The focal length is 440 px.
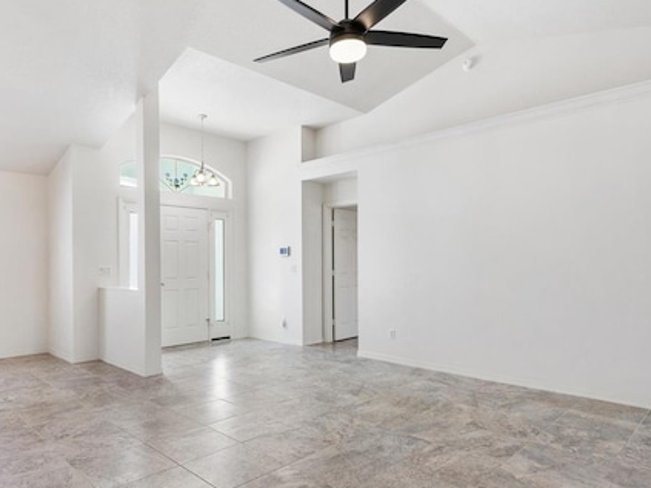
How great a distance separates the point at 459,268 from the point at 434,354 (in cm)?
110

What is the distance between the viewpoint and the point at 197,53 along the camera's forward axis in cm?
473

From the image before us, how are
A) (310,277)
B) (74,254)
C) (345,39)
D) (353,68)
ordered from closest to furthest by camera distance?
(345,39), (353,68), (74,254), (310,277)

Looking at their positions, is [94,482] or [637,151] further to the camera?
[637,151]

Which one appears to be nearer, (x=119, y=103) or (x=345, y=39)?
(x=345, y=39)

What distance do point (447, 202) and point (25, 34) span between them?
4480 millimetres

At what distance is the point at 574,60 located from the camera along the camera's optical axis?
16.0 ft

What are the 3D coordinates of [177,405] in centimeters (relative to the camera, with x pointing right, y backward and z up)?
(-138, -395, -151)

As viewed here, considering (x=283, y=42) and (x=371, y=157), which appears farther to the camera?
(x=371, y=157)

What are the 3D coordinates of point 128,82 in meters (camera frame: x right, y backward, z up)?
(-2.10, -4.67, 1.70)

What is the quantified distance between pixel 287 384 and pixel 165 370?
1655 millimetres

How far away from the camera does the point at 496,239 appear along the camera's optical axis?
16.3 feet

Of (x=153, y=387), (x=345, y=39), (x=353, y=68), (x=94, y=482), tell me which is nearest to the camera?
(x=94, y=482)

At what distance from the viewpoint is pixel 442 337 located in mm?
5344

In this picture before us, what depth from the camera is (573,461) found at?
115 inches

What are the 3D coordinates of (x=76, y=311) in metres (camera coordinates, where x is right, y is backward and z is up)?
(-3.33, -5.64, -0.90)

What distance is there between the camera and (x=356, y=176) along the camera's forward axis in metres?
6.71

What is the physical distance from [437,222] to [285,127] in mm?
3143

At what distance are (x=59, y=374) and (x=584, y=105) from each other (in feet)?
20.9

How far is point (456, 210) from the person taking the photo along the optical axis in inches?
209

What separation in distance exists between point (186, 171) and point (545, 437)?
6.22 m

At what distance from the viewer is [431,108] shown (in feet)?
19.5

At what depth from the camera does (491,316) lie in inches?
196
